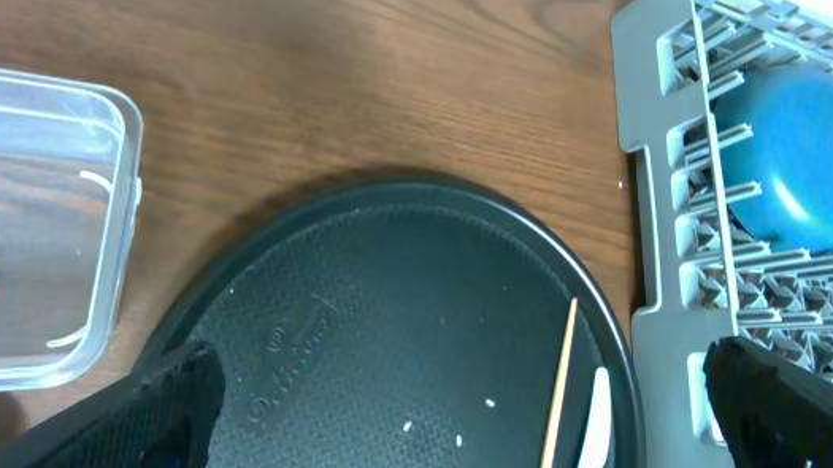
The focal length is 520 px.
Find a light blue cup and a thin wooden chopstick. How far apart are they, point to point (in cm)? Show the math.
Light blue cup: pixel (814, 156), depth ≈ 46.3 cm
Thin wooden chopstick: pixel (570, 322), depth ≈ 42.2 cm
Offset across the image ≈ 26.9 cm
Depth offset = 46.3 - 42.2 = 4.1 cm
Straight-line distance = √(offset across the image² + depth offset²) = √(26.9² + 4.1²) = 27.2 cm
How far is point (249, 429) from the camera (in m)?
0.307
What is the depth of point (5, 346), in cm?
27.2
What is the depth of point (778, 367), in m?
0.078
